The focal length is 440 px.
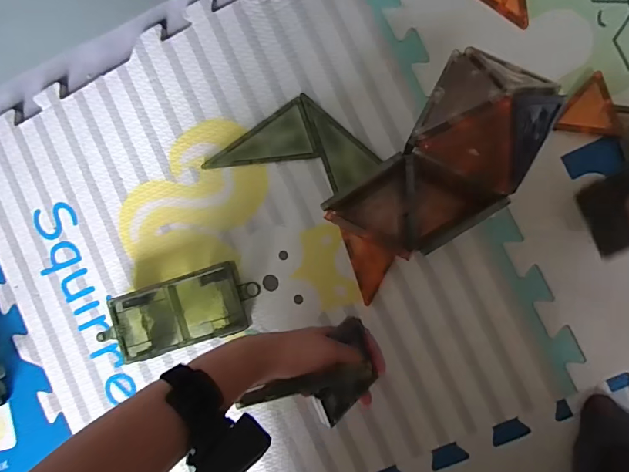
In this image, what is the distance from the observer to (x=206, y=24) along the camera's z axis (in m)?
0.518

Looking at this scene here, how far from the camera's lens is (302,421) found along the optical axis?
501mm

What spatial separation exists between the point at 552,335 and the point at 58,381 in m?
0.580

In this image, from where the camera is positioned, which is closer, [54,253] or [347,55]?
[347,55]

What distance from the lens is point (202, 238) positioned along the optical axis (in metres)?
0.516

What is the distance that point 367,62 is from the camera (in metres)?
0.490

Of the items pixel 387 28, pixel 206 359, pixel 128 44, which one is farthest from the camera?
pixel 128 44

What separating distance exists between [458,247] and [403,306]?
0.088 m

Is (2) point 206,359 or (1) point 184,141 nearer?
(2) point 206,359

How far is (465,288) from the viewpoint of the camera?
1.563 ft

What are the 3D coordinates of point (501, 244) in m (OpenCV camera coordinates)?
(0.200, 0.009, 0.469)

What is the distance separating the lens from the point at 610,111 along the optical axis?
449 millimetres

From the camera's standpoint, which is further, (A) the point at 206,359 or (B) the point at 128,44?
(B) the point at 128,44

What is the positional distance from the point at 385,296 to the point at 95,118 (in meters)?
0.410

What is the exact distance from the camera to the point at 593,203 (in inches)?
16.15

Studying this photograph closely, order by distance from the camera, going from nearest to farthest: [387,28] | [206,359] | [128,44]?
[206,359], [387,28], [128,44]

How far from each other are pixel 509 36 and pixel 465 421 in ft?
1.362

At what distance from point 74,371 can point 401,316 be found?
0.404 m

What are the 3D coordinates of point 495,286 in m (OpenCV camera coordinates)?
(0.195, 0.054, 0.472)

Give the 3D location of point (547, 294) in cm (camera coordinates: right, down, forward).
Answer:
(24.7, 6.2, 46.4)

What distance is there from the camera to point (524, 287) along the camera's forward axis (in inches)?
18.44

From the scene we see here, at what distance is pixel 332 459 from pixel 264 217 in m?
0.286

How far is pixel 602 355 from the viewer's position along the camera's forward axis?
0.457 m
